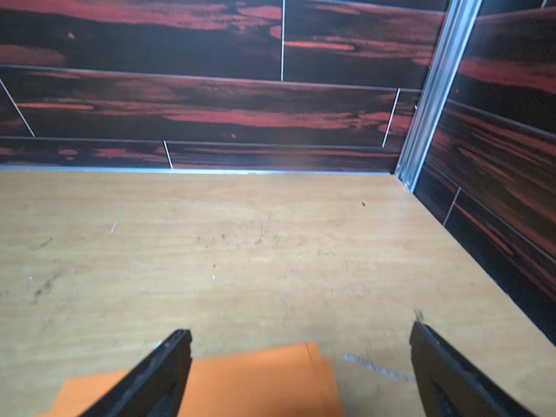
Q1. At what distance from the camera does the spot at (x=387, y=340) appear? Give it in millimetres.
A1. approximately 203 mm

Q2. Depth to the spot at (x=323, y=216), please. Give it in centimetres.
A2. approximately 35.0 cm

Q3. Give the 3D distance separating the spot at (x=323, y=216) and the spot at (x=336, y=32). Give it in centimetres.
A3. approximately 28.9 cm

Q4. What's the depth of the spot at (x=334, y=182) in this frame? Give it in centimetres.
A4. approximately 43.8 cm

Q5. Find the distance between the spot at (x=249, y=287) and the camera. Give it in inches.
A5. approximately 9.8 in

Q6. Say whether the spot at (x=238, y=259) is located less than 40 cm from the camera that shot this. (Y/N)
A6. Y

